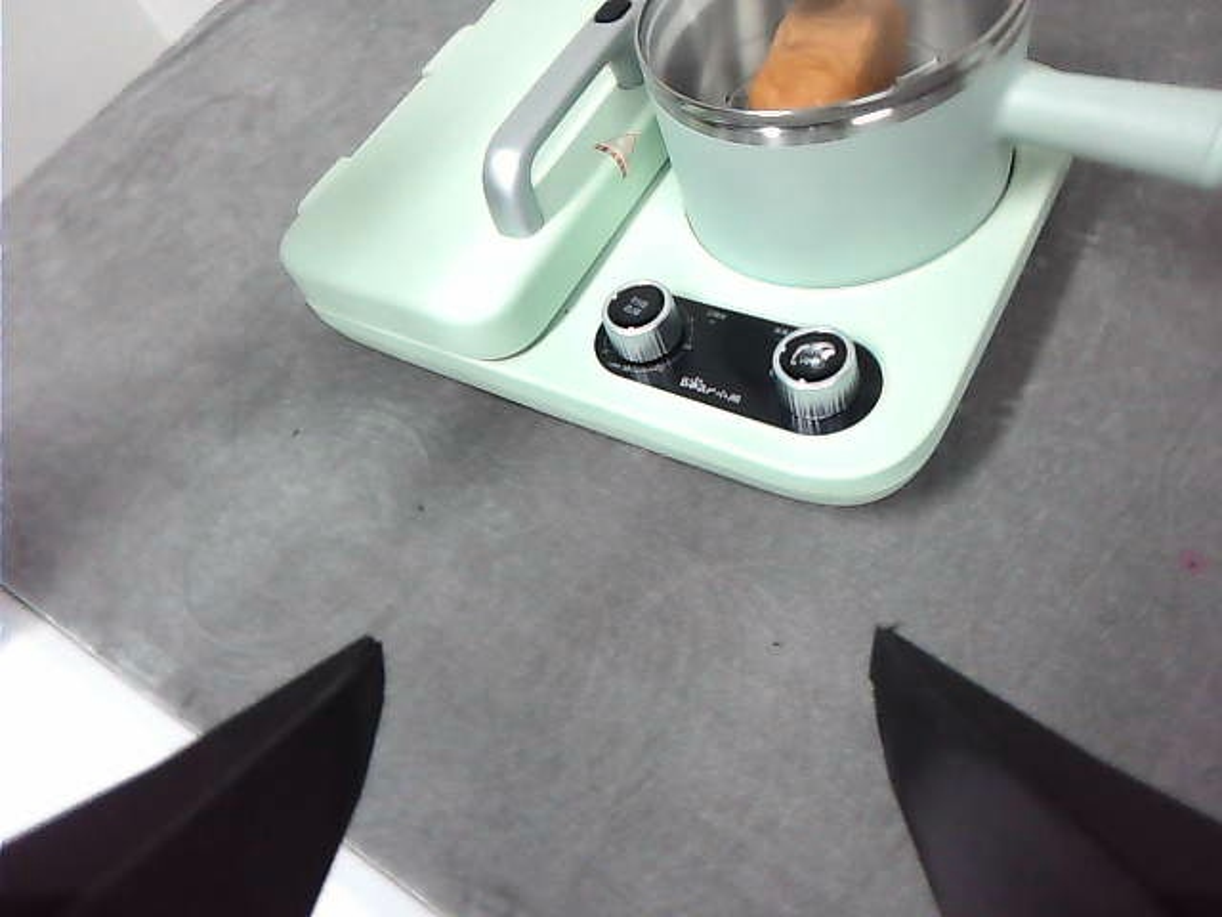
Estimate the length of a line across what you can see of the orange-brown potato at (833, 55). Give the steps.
True size ≈ 6.0 cm
Endpoints: (766, 55), (905, 55)
Size in the image = 905 − 766 = 139 px
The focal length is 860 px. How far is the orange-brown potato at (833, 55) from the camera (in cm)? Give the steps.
Depth = focal length × true size / size in the image = 860 × 6.0 / 139 = 37.1 cm
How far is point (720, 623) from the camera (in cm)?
37.2
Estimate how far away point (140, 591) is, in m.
0.466
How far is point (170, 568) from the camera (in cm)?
47.0
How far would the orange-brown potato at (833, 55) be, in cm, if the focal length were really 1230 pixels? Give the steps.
Depth = focal length × true size / size in the image = 1230 × 6.0 / 139 = 53.1 cm
